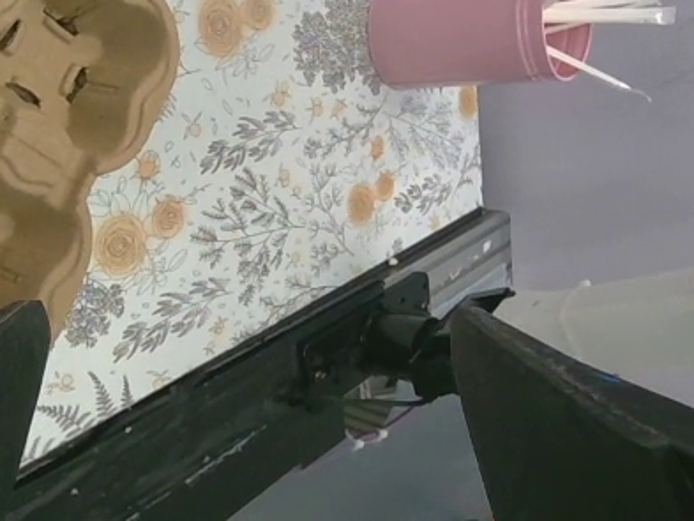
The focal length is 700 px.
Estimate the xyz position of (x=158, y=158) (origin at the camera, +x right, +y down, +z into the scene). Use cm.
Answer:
(-12.6, -6.8, 44.8)

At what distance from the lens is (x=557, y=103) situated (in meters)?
0.788

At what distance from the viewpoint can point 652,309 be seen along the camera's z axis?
46.0 cm

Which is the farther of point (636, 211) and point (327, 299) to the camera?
point (636, 211)

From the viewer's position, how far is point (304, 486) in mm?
624

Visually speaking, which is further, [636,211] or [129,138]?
[636,211]

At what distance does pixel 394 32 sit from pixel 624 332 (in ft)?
1.010

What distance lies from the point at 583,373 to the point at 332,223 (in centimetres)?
50.6

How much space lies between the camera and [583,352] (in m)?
0.497

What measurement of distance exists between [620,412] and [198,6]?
437 mm

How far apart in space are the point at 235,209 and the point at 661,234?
0.490 m

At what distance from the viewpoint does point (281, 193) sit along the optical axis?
0.550 m

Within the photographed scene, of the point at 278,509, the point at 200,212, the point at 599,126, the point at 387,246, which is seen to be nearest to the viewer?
the point at 200,212

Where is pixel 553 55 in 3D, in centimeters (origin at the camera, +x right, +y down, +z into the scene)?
(16.6, -16.7, 58.3)

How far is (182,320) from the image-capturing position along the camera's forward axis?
0.483 m

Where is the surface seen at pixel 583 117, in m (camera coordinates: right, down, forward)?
(0.251, -0.154, 0.777)

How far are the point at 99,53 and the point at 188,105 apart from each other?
10.7 cm

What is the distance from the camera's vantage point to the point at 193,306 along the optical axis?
49.0cm

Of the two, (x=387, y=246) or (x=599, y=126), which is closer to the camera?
(x=387, y=246)

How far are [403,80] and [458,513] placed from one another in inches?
21.06

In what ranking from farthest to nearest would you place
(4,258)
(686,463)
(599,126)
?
(599,126), (4,258), (686,463)

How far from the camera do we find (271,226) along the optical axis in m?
0.545

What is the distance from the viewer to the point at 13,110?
0.957 ft
